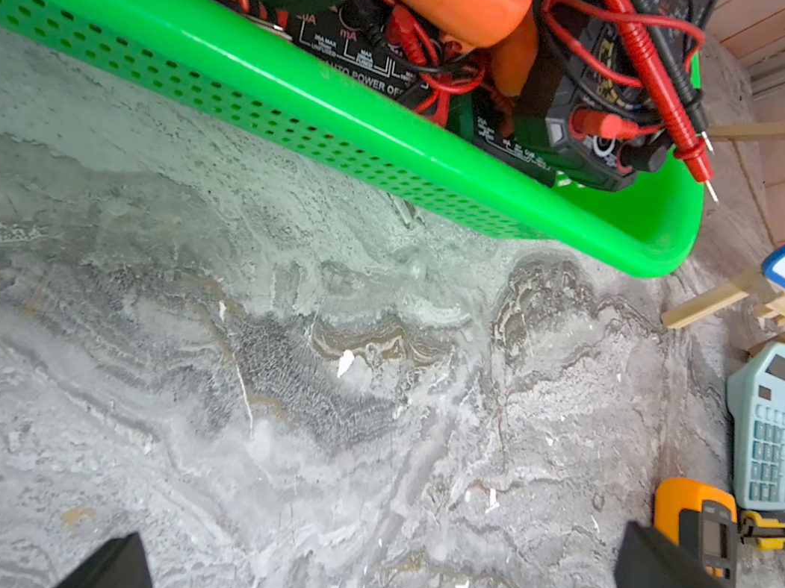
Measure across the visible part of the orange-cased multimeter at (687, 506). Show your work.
Real span ≈ 7.5 cm
Opposite edges: (661, 484), (737, 549)
Span in pixels = √((737 - 661)² + (549 - 484)²) = 100 px
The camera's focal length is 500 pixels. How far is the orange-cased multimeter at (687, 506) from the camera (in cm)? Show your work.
Depth = focal length · real span / span in pixels = 500 · 7.5 / 100 = 37.5 cm
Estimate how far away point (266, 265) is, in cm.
21.6
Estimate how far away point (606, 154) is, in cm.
21.0
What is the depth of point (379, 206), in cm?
25.7
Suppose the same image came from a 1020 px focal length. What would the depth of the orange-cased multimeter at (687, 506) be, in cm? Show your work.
Depth = focal length · real span / span in pixels = 1020 · 7.5 / 100 = 76.5 cm
